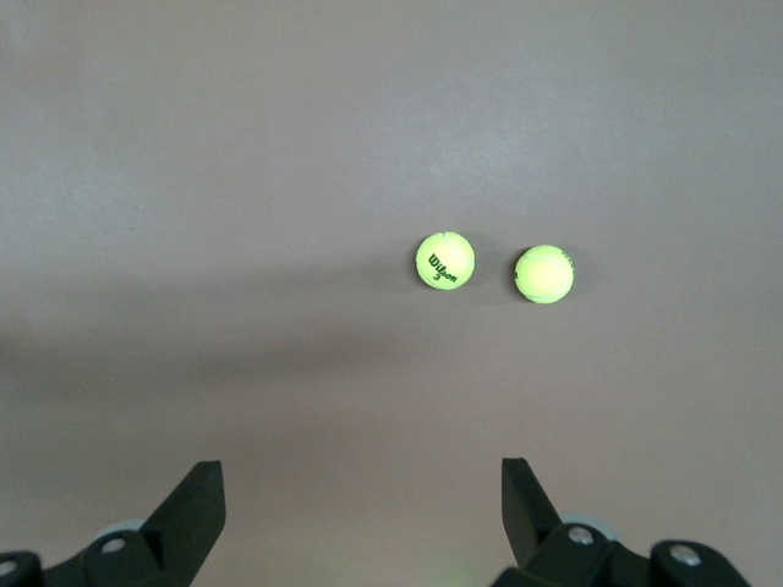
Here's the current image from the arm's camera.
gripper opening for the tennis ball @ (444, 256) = 6.5cm
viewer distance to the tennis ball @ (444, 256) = 52.5cm
